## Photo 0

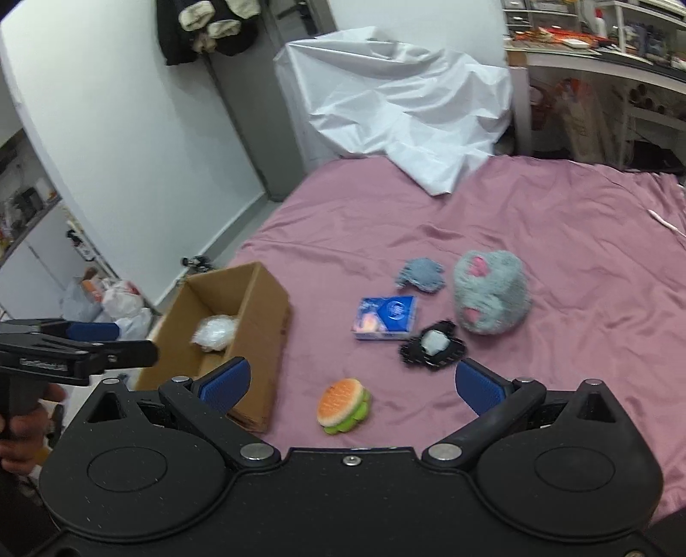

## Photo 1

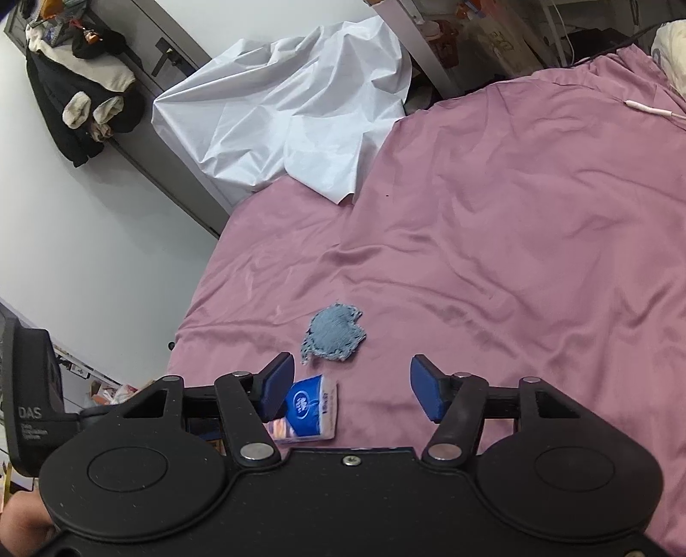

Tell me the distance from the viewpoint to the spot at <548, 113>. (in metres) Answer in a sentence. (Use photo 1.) The spot at <548, 113> lies at roughly 0.286 metres from the camera.
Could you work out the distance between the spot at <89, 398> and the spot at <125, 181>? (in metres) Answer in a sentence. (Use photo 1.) The distance from the spot at <89, 398> to the spot at <125, 181> is 1.466 metres.
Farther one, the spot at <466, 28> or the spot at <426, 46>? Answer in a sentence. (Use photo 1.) Comparing the spot at <426, 46> and the spot at <466, 28>, the more distant object is the spot at <466, 28>.
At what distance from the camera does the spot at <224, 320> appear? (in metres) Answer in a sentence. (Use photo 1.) From the lens, the spot at <224, 320> is about 0.436 metres away.
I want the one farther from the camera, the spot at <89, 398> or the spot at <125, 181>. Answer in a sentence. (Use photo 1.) Depth comparison of the spot at <89, 398> and the spot at <125, 181>: the farther is the spot at <89, 398>.
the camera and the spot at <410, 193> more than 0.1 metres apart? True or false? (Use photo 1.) True
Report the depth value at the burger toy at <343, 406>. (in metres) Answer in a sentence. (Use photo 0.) The distance between the lens and the burger toy at <343, 406> is 0.297 metres.
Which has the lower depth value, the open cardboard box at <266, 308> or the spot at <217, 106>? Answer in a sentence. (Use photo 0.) Of the open cardboard box at <266, 308> and the spot at <217, 106>, nearest the camera position is the open cardboard box at <266, 308>.
